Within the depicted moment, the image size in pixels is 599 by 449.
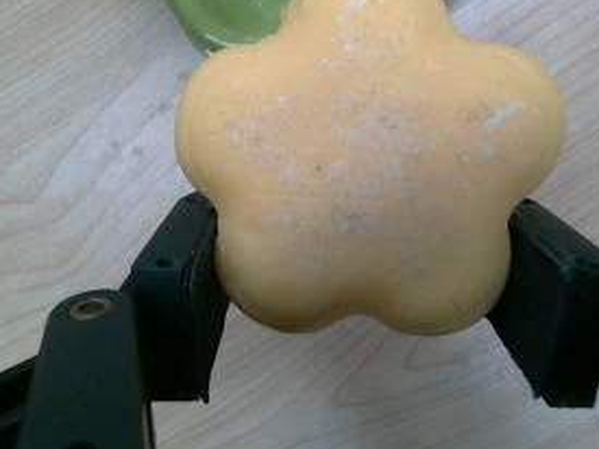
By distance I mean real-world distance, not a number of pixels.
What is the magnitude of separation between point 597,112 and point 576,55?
0.019 meters

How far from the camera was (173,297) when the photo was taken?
7.3cm

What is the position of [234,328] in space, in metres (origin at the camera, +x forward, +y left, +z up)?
(0.165, 0.023, -0.036)

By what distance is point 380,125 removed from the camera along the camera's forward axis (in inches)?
2.91

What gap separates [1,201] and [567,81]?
0.634 ft

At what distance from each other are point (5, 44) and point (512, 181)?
16.7 cm

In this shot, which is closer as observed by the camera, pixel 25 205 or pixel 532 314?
pixel 532 314

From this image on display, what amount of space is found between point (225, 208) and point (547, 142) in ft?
0.177

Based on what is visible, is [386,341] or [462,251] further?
[386,341]

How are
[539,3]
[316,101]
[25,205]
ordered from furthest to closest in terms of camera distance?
1. [25,205]
2. [539,3]
3. [316,101]

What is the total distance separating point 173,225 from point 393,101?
0.043m

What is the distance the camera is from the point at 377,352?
0.529 feet

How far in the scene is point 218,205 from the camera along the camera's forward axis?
0.082 m

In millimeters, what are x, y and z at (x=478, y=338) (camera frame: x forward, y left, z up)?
(157, -60, -38)

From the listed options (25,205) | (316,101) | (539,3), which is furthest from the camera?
(25,205)

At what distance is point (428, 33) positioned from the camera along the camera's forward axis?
7.4 cm

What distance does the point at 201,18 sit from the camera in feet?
0.382

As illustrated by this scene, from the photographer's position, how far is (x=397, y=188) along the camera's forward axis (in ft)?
0.247

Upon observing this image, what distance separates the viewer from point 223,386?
0.169 m

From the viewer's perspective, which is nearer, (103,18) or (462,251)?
(462,251)

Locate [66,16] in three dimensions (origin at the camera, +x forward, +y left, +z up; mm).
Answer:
(156, 78, 69)

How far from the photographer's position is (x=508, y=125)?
0.073 m
